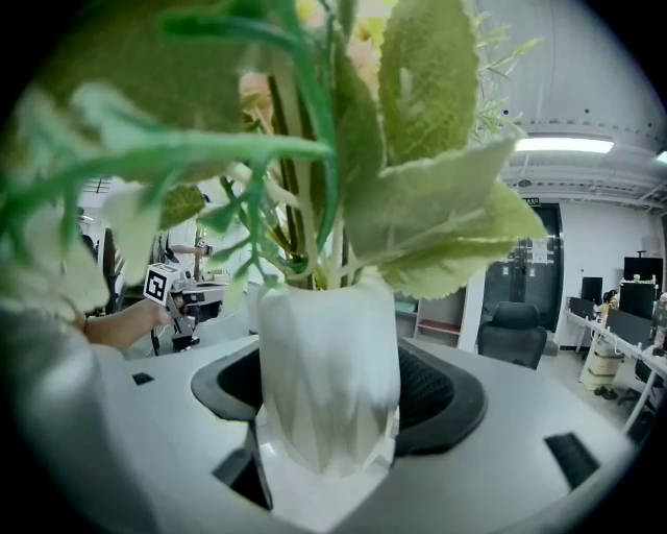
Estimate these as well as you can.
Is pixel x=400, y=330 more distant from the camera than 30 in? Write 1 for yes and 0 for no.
1
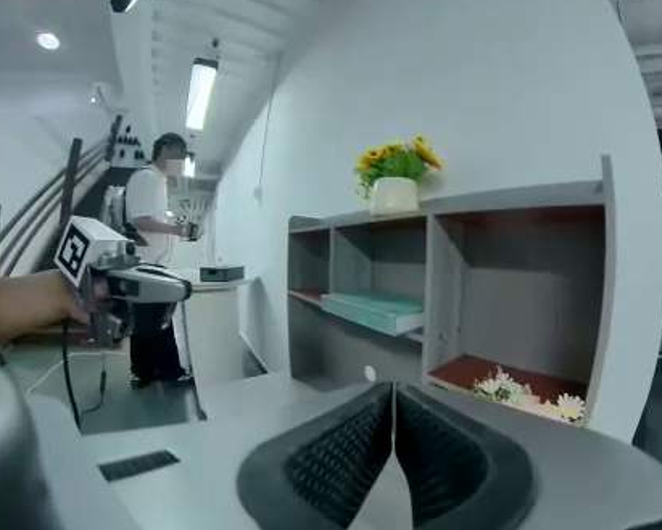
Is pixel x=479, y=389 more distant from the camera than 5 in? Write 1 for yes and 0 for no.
1
